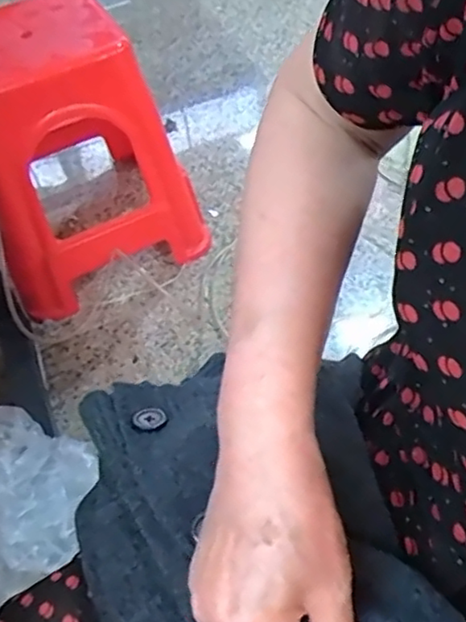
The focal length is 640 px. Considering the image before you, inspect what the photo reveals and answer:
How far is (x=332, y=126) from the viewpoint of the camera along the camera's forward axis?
32.2 cm

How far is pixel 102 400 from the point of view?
44.8cm

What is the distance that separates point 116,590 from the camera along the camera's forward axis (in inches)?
14.40

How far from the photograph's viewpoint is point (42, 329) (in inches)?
52.62

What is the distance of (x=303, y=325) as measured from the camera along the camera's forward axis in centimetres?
29.7

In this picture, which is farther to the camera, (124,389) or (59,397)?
(59,397)

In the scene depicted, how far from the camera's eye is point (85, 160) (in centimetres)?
178.9

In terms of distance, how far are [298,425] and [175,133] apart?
1524 mm

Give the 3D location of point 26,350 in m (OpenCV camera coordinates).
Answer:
(-0.399, 0.073, 1.254)

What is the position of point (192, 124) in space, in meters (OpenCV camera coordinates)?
(-0.111, -0.512, 1.716)

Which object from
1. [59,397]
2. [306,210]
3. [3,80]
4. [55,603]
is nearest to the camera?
[306,210]

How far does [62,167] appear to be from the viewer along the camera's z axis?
1.72 meters

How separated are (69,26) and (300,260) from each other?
3.262ft

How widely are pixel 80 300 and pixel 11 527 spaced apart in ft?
1.92

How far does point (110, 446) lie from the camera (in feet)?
1.36

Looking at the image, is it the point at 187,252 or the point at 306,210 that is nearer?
the point at 306,210

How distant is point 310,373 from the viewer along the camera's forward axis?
0.950 feet

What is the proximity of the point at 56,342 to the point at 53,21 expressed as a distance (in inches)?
24.41

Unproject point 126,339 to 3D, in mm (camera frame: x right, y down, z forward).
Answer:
(-215, 56, 1312)

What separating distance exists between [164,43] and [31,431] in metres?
1.44

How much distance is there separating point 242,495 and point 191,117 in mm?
1588

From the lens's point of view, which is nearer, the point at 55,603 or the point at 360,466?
the point at 360,466

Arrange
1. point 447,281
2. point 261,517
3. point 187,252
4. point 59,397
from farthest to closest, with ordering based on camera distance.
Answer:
point 187,252 → point 59,397 → point 261,517 → point 447,281
